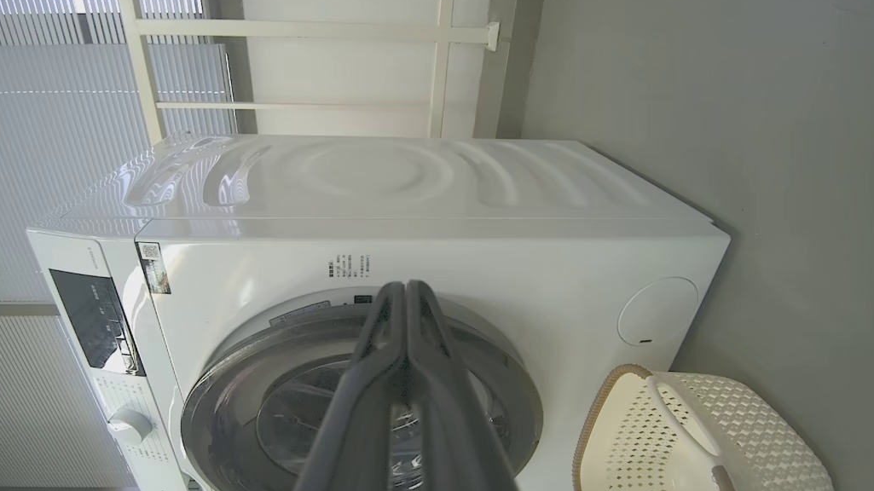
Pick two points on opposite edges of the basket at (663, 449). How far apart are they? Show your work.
Actual span: about 26.0 cm
Endpoints: (577, 449), (809, 449)
Apparent span = 809 - 577 = 232 px
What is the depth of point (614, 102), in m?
0.699
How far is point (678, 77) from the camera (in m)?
0.557
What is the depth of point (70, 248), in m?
0.422
